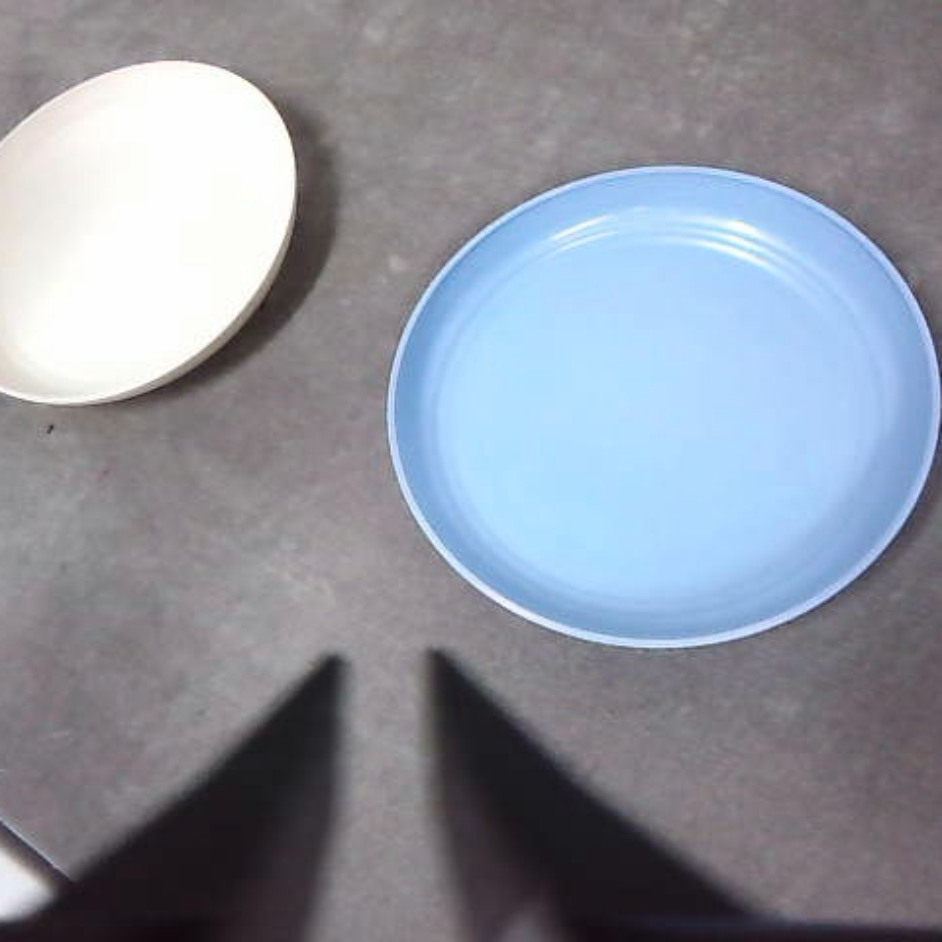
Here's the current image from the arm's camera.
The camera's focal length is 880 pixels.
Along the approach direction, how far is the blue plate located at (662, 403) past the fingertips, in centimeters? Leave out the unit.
23.6
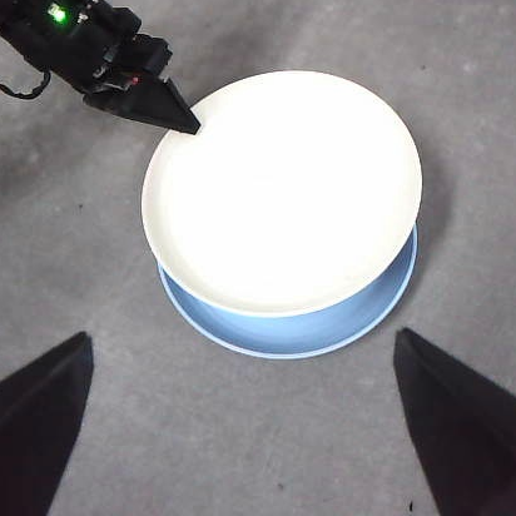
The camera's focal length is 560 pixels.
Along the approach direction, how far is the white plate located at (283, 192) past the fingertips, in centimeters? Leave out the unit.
30.7
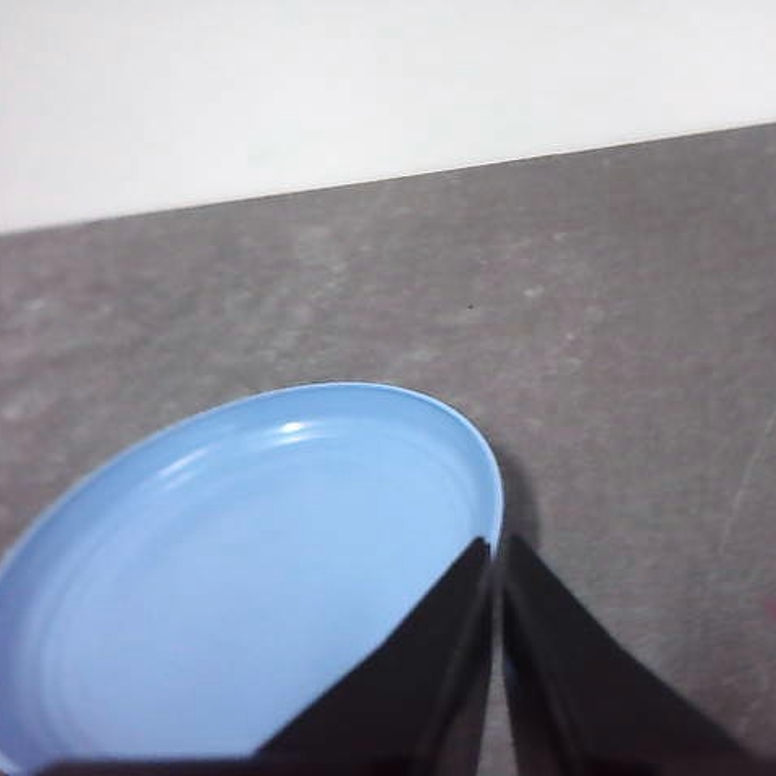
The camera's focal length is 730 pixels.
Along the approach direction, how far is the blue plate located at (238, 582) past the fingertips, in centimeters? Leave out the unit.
13.6
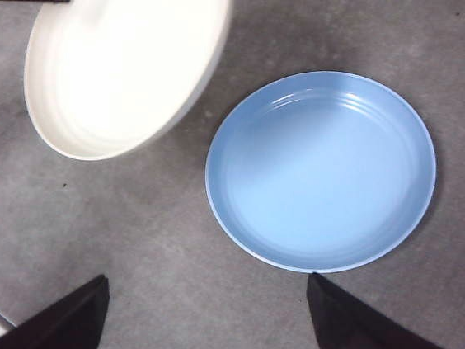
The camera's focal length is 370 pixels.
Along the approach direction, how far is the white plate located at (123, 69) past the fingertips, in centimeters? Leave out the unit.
23.4
